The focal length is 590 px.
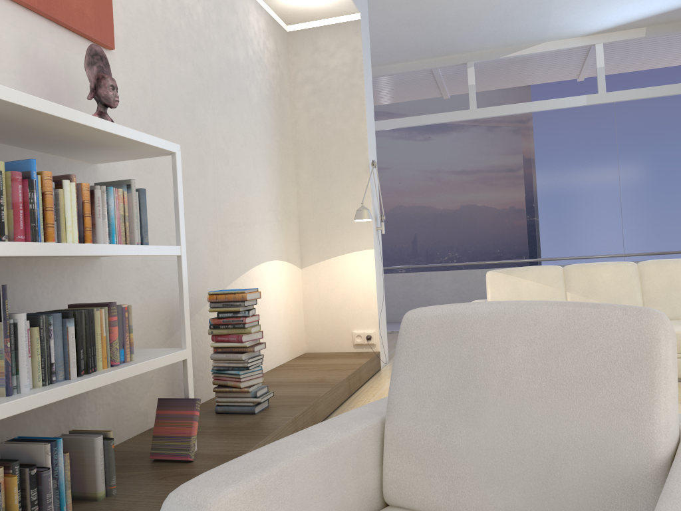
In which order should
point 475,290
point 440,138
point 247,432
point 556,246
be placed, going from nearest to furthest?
point 247,432, point 556,246, point 475,290, point 440,138

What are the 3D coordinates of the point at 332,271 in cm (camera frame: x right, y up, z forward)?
(-8, -14, 544)

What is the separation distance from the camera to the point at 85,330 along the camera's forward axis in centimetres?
211

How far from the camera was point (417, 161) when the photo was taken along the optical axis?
1301cm

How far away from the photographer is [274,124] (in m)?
5.08

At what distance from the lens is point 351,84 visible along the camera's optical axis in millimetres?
5382

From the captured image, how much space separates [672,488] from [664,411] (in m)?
0.22

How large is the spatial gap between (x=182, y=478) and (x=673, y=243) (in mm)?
6616

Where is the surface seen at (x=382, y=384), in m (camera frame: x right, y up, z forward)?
(0.33, -1.02, 4.66)

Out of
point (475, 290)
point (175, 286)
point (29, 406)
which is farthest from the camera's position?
point (475, 290)

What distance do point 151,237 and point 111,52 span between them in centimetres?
97

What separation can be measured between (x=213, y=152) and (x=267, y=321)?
1442 mm

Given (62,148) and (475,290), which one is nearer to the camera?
(62,148)

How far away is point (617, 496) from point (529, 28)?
265 inches

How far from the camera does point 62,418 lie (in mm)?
2519

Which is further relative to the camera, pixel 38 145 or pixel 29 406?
pixel 38 145

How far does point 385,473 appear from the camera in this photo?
144cm

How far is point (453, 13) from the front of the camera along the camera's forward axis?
6.33 m

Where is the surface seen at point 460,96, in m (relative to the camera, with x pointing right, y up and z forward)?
(2.86, 3.80, 14.07)

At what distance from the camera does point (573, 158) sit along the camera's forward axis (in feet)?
23.9

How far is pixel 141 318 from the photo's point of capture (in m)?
3.10

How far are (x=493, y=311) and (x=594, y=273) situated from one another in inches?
154

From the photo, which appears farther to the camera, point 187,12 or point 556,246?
point 556,246
